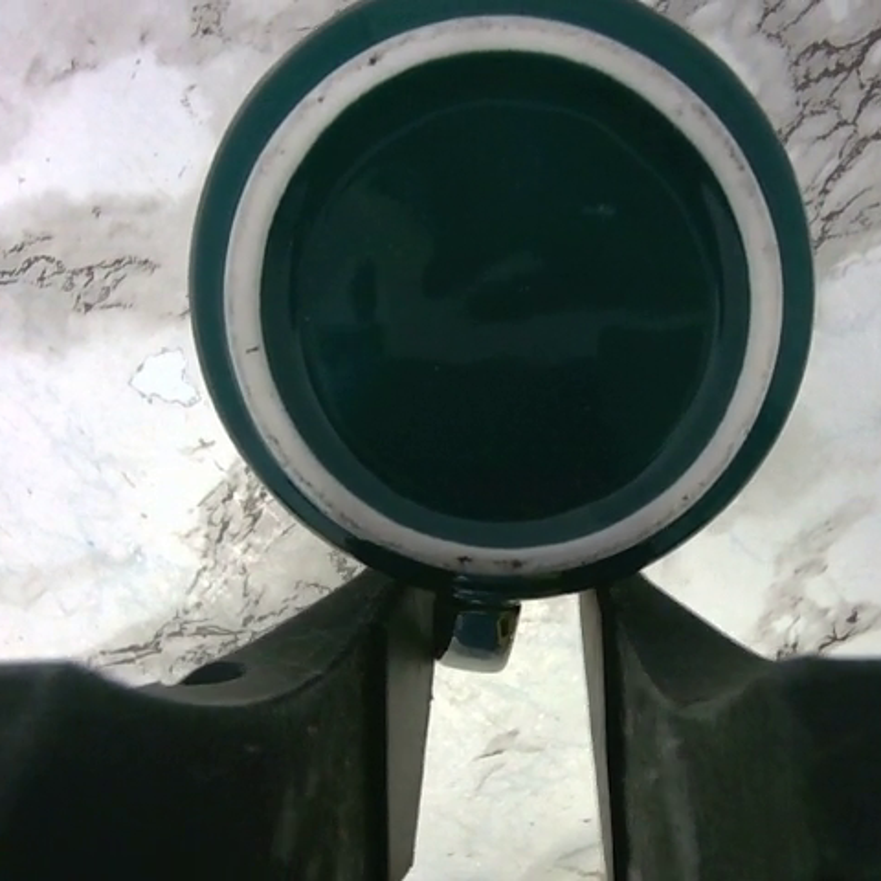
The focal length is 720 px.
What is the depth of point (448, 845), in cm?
21.9
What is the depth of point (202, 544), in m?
0.187
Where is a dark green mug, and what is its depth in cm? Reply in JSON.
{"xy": [503, 307], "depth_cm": 10.1}
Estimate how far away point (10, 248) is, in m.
0.164
